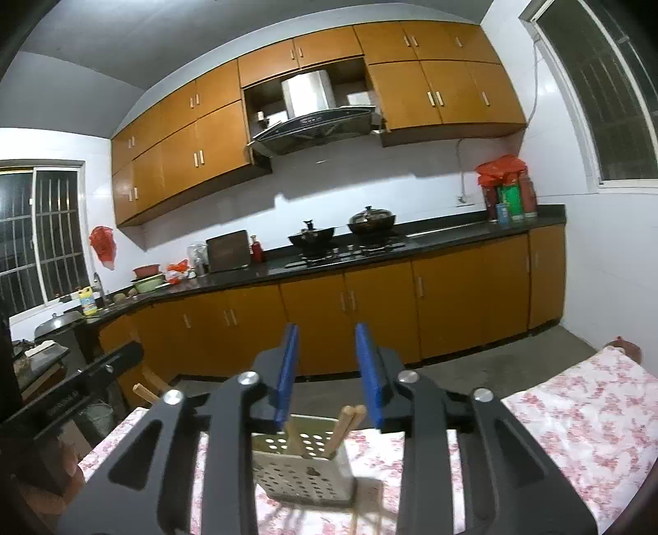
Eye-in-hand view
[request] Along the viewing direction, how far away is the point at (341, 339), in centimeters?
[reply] Roughly 145.9 centimeters
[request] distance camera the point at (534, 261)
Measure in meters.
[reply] Roughly 1.183 meters
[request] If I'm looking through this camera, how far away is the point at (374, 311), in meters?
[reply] Roughly 1.397 meters
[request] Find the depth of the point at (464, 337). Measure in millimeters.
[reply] Roughly 1353 millimeters
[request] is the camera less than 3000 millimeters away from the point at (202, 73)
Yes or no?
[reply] Yes
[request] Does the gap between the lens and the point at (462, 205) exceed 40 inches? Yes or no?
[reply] Yes
